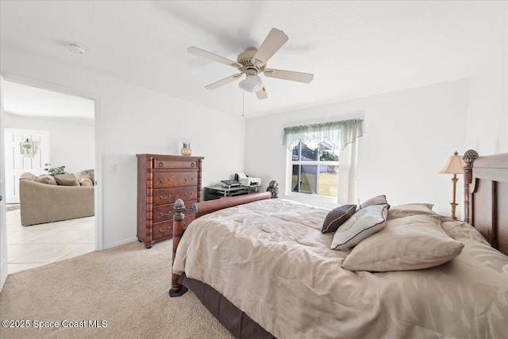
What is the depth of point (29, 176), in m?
3.824
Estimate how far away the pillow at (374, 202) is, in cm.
154.7
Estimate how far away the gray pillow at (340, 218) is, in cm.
139.1
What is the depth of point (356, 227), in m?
1.090
